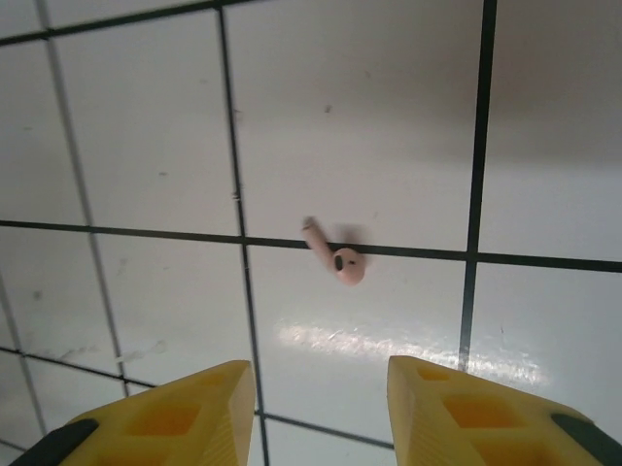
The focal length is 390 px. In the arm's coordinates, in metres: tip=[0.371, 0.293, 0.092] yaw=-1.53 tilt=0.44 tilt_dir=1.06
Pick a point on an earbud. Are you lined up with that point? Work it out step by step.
Earbud: pixel (344, 262)
Where the gripper would land: (384, 277)
Gap right in the picture: about -0.013 m
Gap up in the picture: about 0.010 m
Picture right, in the arm's axes = (cos(yaw), sin(yaw)) = (cos(-1.53), sin(-1.53)) = (0.041, -0.999)
Picture up, in the arm's axes = (-sin(yaw), cos(yaw)) = (0.999, 0.041)
Move = gap right * picture right + gap up * picture up = -0.013 * (0.041, -0.999) + 0.010 * (0.999, 0.041) = (0.009, 0.013) m
New position = tip + move = (0.371, 0.293) + (0.009, 0.013) = (0.380, 0.306) m
Distance to move = sqrt(0.009^2 + 0.013^2) = 0.016 m
Lined up (within 0.02 m)? 0.016 < 0.02, so yes
